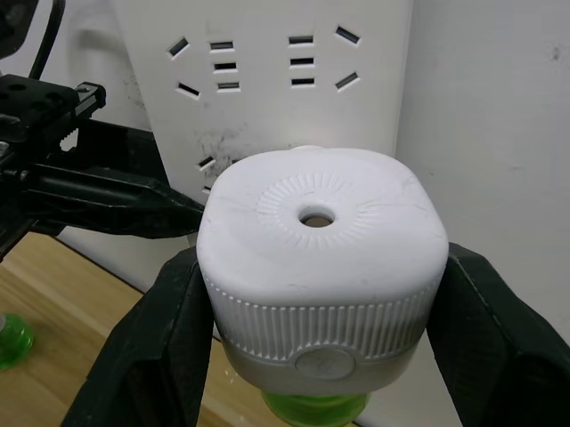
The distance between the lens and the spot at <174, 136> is 4.6 in.
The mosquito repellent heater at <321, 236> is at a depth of 3.0 in.
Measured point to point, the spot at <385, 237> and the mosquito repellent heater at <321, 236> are 0.5 in apart.
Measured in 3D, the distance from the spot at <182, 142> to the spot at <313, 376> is 3.3 in.
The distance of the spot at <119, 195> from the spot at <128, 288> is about 11.5 in.
